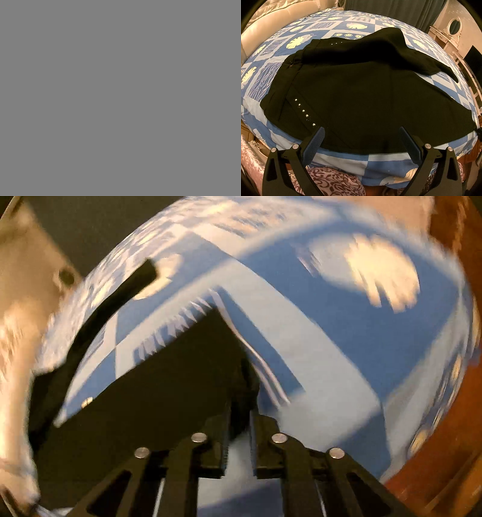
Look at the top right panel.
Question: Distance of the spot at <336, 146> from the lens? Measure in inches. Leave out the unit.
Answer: 4.9

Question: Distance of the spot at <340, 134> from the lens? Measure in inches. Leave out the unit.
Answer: 5.3

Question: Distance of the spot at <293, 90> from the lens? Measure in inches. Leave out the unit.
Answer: 5.9

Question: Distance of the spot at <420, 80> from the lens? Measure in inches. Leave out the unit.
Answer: 9.1

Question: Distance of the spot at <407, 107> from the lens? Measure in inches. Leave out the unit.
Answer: 6.9

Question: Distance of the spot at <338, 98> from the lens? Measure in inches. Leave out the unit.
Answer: 6.2

